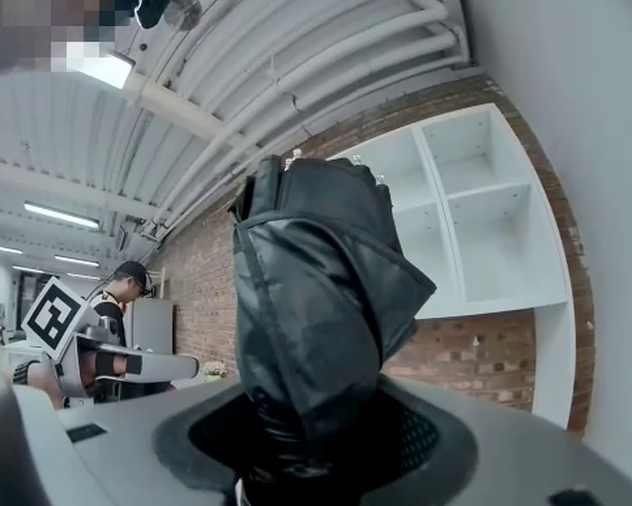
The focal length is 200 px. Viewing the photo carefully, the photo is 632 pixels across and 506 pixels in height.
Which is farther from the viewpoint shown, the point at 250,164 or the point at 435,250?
the point at 250,164

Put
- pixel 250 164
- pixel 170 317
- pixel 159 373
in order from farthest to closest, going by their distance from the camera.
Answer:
pixel 170 317 → pixel 250 164 → pixel 159 373

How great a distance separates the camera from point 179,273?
2.386m

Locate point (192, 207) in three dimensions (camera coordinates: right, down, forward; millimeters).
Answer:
(-1467, -580, 2155)

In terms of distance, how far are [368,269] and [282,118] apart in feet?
4.903

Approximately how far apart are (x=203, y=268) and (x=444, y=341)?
7.148 ft

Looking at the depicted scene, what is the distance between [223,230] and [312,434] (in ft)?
6.717

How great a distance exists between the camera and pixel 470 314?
39.6cm

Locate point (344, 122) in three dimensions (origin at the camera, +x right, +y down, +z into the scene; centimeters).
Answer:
(19.5, -93.9, 130.5)

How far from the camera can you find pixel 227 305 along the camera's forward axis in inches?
59.98

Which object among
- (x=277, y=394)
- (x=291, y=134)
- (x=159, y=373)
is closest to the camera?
(x=277, y=394)

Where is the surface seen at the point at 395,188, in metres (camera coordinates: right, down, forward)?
(0.357, -0.299, 0.861)

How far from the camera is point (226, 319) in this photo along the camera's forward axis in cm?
148.5

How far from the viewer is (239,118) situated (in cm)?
120.9

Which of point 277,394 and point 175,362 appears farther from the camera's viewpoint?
point 175,362

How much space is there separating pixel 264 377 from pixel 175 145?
2.641m

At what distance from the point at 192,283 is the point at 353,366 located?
8.071ft

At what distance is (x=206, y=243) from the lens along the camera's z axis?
80.74 inches

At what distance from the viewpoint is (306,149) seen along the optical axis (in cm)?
145.2

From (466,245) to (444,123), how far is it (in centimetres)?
44.7

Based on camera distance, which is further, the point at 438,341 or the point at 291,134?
the point at 291,134

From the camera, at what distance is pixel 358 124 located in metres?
1.215

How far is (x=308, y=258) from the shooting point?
8.0cm
